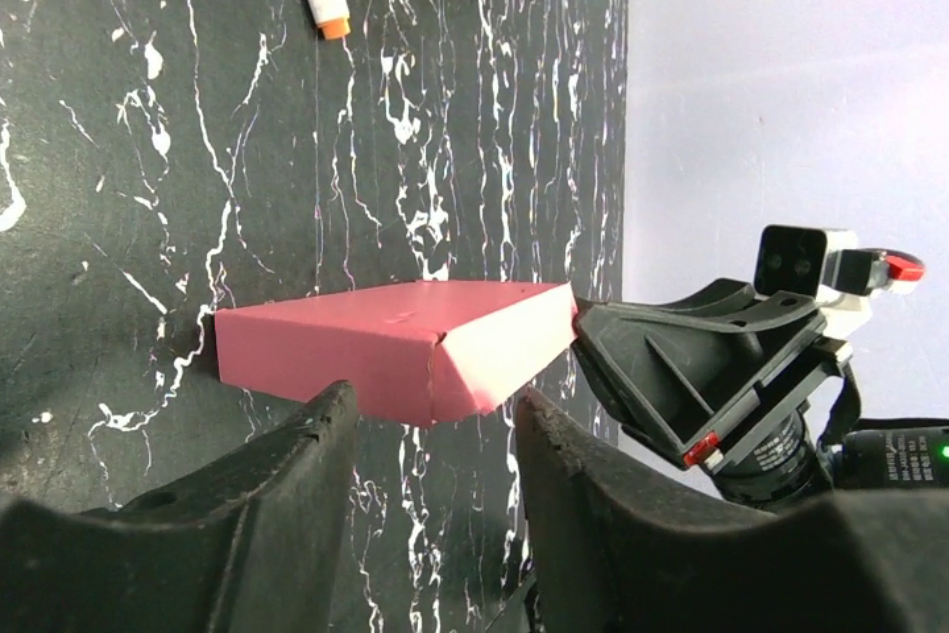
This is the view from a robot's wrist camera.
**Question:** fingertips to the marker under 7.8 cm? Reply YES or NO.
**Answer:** NO

